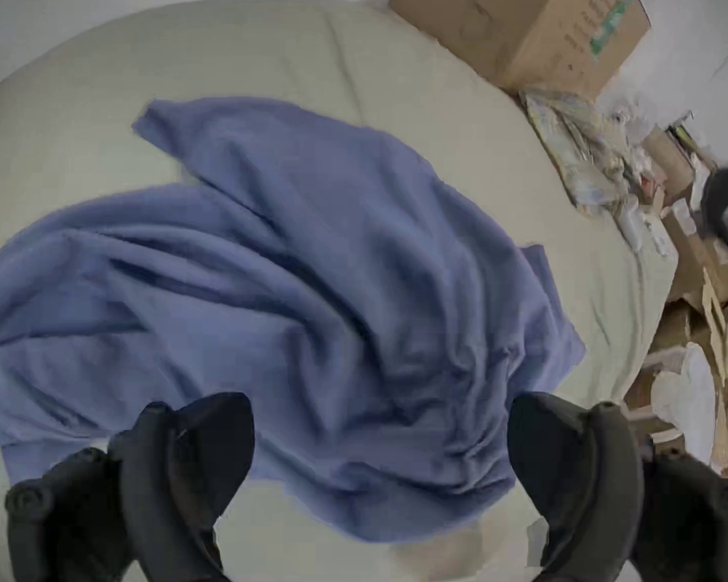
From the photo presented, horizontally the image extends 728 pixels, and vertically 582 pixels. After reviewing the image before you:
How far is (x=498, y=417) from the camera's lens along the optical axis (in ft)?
0.551

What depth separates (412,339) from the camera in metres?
0.186

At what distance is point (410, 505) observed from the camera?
144mm

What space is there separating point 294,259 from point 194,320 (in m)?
0.075

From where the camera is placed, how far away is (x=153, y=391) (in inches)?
5.07

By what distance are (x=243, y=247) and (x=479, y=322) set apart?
0.549 feet

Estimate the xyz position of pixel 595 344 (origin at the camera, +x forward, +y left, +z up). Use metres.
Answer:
(0.239, -0.247, -0.063)

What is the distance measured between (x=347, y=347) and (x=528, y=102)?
2.093 feet

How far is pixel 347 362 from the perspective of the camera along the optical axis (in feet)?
0.556

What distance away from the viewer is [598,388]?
0.711 feet

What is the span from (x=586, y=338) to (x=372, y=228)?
0.251 meters

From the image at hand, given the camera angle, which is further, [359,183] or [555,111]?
[555,111]

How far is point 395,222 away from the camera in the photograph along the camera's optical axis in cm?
20.8

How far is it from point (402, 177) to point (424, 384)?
17.1cm

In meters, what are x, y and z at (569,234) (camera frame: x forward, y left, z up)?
(0.312, -0.276, 0.072)

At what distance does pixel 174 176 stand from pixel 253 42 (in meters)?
0.331

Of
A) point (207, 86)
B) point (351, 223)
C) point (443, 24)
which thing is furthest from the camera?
point (443, 24)

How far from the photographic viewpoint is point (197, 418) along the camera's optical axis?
6.7 cm

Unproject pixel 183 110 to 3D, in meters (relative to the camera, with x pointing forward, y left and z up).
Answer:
(0.209, 0.184, 0.174)

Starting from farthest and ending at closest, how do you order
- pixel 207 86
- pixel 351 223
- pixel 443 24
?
pixel 443 24 > pixel 207 86 > pixel 351 223

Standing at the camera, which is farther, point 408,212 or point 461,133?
point 461,133

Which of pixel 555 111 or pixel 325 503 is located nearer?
pixel 325 503

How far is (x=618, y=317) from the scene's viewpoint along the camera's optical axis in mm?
269
